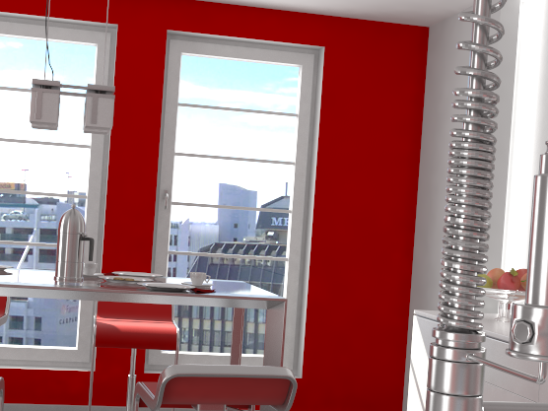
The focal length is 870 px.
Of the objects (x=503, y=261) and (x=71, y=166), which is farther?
(x=71, y=166)

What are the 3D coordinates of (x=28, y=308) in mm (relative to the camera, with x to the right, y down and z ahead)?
(-1500, 625, 5246)

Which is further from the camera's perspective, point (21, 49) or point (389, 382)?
point (389, 382)

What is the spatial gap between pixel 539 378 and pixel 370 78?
5.20 m

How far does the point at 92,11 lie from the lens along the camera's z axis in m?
5.23

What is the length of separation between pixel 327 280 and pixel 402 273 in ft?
1.66

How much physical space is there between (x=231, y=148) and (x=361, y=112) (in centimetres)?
86

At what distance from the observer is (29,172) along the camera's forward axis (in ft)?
17.2

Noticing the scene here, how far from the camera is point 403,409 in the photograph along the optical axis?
223 inches

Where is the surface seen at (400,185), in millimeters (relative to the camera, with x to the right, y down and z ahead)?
(813, -125, 5687)

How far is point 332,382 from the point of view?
5573mm

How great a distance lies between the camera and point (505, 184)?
4.82m

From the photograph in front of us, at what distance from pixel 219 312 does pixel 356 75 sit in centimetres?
174

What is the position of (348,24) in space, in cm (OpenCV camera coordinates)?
(47, -115, 561)

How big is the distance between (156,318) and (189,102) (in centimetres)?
167

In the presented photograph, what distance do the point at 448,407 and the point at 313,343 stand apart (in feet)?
16.3

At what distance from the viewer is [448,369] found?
64 centimetres

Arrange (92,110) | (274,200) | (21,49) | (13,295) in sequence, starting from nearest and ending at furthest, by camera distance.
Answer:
(13,295)
(92,110)
(21,49)
(274,200)

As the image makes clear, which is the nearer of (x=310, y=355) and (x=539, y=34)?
(x=539, y=34)

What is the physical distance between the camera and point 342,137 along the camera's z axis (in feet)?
18.4

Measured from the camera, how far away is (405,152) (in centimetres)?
570

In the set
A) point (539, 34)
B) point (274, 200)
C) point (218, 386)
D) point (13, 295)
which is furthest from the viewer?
point (274, 200)

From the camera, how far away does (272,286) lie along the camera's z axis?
561 cm
